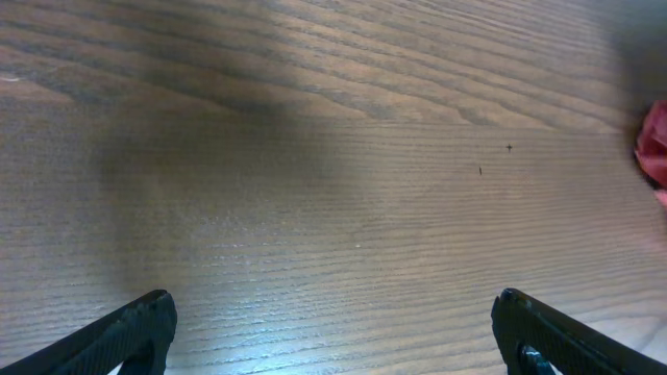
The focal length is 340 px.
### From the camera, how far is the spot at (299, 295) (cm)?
19.5 cm

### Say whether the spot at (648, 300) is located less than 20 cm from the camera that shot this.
nope

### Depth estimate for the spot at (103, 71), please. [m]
0.171 m

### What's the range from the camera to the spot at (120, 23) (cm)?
17.7 cm

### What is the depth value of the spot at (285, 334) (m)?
0.189 m

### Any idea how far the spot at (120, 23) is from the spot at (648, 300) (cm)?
47.7 cm

